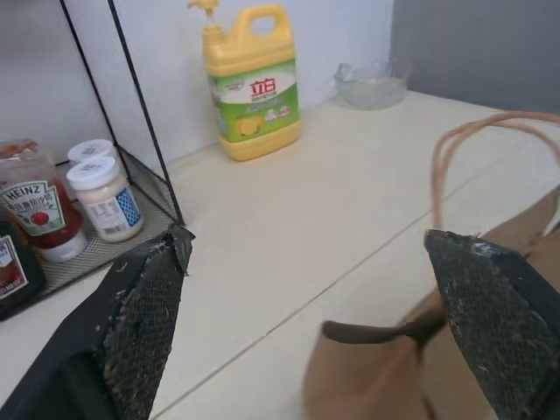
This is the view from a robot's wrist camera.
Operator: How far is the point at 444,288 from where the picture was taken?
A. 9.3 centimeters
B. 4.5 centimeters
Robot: A
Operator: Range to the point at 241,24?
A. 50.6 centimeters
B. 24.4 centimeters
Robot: A
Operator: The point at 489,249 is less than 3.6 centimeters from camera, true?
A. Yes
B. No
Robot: B
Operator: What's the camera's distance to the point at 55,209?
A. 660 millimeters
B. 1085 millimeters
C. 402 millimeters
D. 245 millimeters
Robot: C
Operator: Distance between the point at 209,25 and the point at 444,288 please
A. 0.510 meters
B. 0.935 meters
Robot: A
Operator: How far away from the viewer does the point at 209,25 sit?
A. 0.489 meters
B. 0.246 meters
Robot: A
